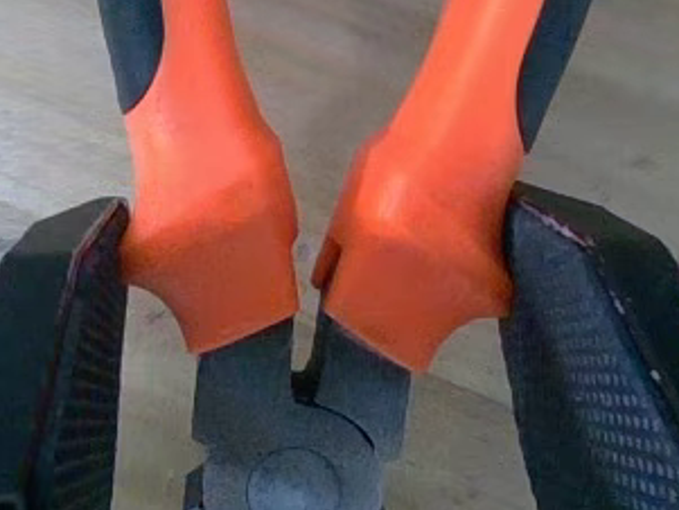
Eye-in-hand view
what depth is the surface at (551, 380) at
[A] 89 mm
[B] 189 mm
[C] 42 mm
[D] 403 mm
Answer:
[A] 89 mm
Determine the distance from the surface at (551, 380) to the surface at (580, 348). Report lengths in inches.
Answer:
0.3 in
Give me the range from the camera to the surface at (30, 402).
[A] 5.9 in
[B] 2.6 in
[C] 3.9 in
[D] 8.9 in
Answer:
[B] 2.6 in
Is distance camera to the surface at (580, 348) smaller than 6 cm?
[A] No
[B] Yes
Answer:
[A] No
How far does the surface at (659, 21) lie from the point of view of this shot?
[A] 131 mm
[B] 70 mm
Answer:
[A] 131 mm
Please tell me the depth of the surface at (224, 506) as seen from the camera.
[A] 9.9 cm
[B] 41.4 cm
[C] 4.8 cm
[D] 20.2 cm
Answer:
[A] 9.9 cm
